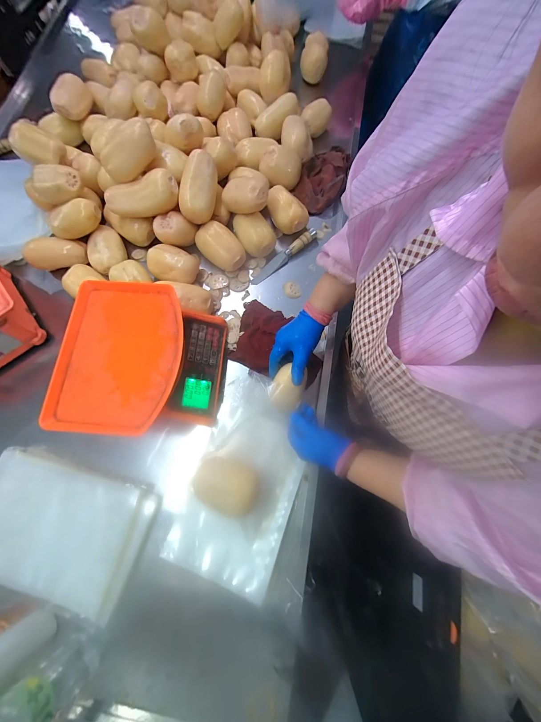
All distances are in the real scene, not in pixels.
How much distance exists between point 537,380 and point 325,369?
1.370 feet

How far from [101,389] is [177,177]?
0.479 meters

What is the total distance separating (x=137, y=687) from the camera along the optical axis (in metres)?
0.447

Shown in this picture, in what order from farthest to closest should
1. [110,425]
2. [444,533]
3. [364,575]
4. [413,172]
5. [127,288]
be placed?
[364,575] → [127,288] → [110,425] → [444,533] → [413,172]

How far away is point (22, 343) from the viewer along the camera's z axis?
58.8 centimetres

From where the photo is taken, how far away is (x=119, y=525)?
49.9 centimetres

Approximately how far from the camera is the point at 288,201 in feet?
2.057

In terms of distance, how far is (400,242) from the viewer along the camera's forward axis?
262mm

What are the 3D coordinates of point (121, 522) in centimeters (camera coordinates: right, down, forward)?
(-27.9, 30.4, 50.0)

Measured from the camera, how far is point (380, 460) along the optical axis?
418mm

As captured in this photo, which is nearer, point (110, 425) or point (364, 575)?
point (110, 425)

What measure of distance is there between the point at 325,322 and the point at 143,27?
34.17 inches

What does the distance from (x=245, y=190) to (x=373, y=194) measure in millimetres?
418

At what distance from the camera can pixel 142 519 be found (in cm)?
50.4

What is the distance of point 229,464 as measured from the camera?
0.476 meters

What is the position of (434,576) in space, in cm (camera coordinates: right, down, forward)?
(35.5, 46.8, 57.9)

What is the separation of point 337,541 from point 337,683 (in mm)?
278

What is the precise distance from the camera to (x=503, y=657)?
46.4 centimetres

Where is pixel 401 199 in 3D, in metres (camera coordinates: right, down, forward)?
(0.112, -0.138, 0.228)

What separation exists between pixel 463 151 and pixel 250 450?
1.601 ft

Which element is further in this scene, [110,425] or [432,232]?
[110,425]

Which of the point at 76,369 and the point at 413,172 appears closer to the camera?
the point at 413,172

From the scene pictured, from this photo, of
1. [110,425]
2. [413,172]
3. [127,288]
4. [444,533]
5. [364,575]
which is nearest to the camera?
[413,172]
